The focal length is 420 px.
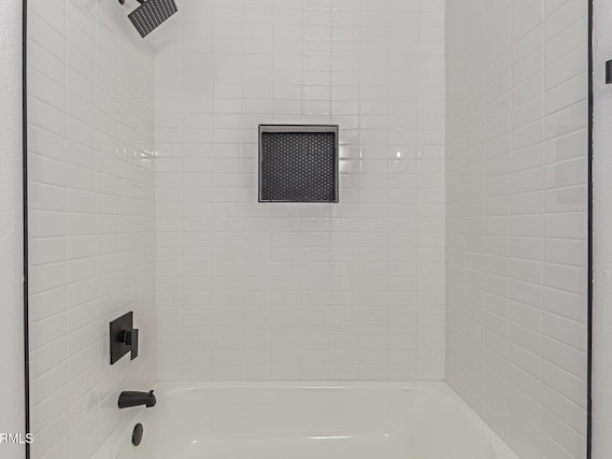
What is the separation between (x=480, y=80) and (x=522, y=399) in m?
1.11

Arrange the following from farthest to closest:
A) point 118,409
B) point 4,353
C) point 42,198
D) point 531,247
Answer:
point 118,409 > point 531,247 > point 42,198 > point 4,353

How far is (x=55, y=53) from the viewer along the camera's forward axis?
1.10m

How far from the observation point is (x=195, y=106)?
1.90m

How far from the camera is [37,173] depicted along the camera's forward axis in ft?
3.32

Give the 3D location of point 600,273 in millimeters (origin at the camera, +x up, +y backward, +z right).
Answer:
(-95, -914, 635)

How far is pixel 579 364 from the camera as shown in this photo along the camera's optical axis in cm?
103

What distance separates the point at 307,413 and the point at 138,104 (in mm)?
1500

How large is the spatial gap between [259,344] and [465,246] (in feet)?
3.25

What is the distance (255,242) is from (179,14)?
1.08m

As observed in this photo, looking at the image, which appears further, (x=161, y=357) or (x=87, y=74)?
(x=161, y=357)

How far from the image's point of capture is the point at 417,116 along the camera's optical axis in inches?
76.0

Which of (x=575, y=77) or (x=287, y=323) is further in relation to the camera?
(x=287, y=323)

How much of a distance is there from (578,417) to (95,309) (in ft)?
4.53

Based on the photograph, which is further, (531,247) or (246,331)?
(246,331)

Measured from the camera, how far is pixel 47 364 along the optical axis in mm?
1049

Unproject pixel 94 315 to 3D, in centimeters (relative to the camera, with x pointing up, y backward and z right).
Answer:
(-27, -132, -67)

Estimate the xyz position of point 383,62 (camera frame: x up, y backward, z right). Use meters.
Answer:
(0.76, -1.92, 0.35)

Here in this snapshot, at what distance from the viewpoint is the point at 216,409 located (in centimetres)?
186

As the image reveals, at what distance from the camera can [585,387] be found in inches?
39.4

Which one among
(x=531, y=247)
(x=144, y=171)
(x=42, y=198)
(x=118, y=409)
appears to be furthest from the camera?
(x=144, y=171)

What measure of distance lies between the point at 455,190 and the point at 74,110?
57.2 inches

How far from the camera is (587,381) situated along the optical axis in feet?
3.11
